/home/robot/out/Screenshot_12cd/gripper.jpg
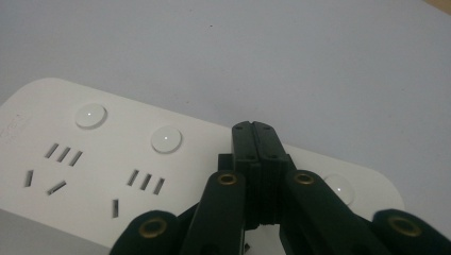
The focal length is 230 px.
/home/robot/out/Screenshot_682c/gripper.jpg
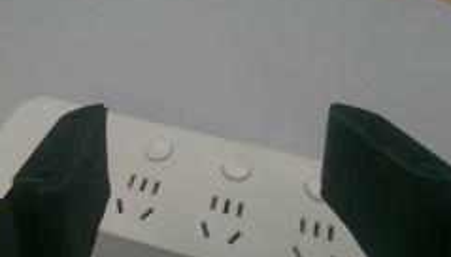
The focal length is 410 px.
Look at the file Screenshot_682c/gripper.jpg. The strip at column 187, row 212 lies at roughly 19.5 cm from the camera.
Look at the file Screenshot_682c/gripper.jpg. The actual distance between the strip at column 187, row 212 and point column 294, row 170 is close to 6.0 cm.
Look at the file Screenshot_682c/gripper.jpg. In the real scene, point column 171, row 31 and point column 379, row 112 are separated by 16.5 cm, point to point.
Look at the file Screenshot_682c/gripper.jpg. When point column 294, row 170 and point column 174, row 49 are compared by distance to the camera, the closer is point column 294, row 170.
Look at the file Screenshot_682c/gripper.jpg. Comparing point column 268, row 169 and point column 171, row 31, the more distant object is point column 171, row 31.
